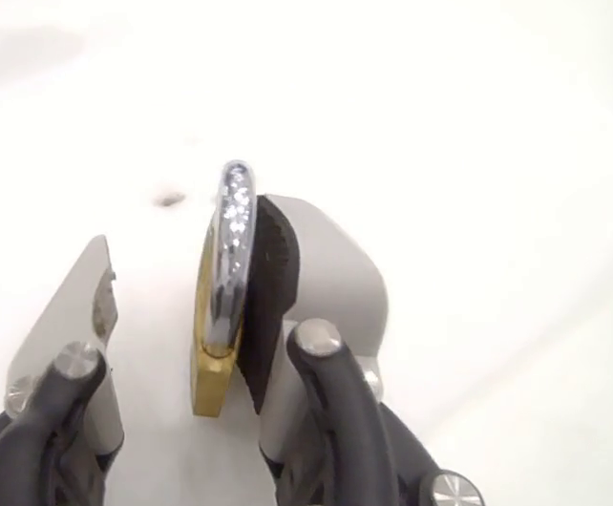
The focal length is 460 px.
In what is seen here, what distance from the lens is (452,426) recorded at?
5.69 inches

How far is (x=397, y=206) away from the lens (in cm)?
19.1

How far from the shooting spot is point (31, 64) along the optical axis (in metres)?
0.22

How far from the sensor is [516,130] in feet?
0.74

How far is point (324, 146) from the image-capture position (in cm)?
20.6

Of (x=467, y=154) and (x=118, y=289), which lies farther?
(x=467, y=154)

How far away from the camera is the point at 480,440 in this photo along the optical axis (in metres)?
0.14

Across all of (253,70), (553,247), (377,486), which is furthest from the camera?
(253,70)

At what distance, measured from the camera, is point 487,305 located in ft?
0.56

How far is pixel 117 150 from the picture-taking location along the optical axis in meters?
0.19

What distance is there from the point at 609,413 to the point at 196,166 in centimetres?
16.4

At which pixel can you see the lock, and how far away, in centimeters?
[224,284], 9.0 centimeters

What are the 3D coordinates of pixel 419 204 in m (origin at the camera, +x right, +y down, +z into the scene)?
(0.043, -0.018, 0.193)

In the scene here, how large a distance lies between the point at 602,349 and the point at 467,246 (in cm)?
5.2

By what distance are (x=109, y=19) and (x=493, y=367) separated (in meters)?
0.26

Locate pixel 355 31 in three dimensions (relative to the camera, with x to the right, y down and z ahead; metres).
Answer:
(0.026, -0.119, 0.258)

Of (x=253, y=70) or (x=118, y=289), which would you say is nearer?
(x=118, y=289)

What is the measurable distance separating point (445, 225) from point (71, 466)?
0.16m
